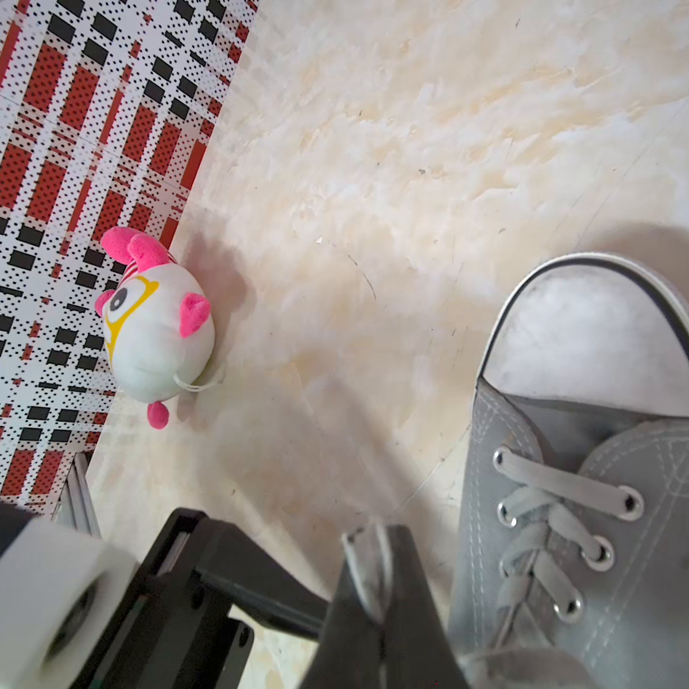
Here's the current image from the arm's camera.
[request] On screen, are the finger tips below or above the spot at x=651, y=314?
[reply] below
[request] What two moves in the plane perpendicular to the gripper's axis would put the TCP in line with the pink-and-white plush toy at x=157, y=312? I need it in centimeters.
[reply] left by 19.1 centimeters, down by 4.0 centimeters
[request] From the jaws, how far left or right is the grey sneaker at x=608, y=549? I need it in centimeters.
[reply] right by 6.9 centimeters
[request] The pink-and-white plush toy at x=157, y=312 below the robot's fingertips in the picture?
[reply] no
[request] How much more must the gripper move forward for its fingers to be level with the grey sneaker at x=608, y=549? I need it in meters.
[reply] around 0.015 meters
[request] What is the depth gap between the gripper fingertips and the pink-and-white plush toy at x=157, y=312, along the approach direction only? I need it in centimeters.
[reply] around 24.1 centimeters
